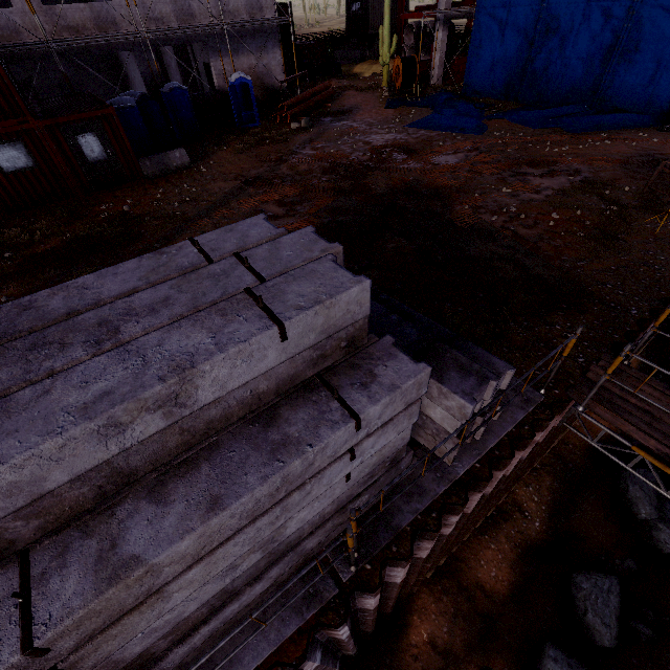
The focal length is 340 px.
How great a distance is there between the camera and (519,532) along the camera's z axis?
948cm

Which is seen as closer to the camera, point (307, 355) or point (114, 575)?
point (114, 575)

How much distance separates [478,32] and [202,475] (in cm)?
2643

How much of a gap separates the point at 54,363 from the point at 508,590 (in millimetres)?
11423

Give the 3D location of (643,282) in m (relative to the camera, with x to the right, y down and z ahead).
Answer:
(6.69, -1.15, 7.27)

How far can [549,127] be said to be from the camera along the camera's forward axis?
15188mm

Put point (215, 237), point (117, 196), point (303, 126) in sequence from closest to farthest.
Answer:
1. point (215, 237)
2. point (117, 196)
3. point (303, 126)

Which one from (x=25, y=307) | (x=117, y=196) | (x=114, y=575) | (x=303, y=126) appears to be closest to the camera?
(x=114, y=575)

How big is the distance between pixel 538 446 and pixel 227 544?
21.8 feet

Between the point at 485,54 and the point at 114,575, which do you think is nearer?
the point at 114,575

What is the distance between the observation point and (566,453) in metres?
10.2

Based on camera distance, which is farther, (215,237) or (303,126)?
(303,126)

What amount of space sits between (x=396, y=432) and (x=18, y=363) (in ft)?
10.2

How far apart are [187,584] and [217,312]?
80.0 inches

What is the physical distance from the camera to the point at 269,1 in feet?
63.5

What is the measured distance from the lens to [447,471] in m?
4.58

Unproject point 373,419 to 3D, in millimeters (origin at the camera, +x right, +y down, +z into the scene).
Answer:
(331, 731, 2906)

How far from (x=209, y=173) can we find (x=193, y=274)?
1333 cm

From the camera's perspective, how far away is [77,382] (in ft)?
7.23

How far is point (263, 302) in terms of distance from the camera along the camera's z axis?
2.64 m

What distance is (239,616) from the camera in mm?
3562

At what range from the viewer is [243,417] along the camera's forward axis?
281cm

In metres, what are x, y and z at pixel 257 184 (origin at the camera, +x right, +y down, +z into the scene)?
(-2.97, -5.71, 12.74)
